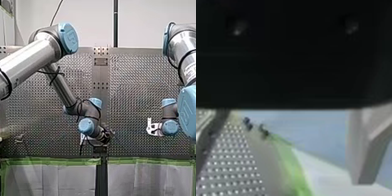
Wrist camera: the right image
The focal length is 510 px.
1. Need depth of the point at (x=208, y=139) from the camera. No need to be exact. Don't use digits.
eighteen centimetres
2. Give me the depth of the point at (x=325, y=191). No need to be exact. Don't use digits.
seventy centimetres
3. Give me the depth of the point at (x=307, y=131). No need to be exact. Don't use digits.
one hundred three centimetres
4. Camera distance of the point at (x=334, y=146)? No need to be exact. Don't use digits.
one hundred one centimetres
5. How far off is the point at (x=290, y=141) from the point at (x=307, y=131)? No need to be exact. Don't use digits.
eight centimetres
